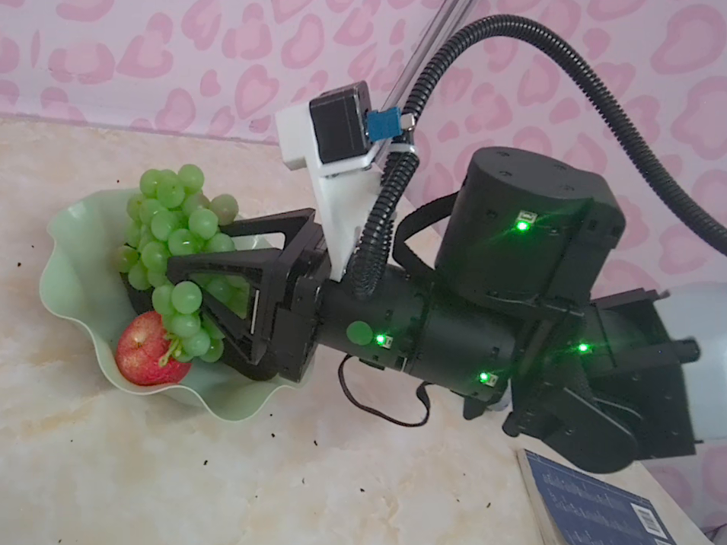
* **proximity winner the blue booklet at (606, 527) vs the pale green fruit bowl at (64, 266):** pale green fruit bowl
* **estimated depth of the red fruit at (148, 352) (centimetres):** 33
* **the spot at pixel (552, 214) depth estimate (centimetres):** 25
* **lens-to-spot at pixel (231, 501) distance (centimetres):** 35
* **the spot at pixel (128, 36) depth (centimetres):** 57
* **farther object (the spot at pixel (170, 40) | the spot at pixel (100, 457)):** spot at pixel (170, 40)
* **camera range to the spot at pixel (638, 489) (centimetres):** 67
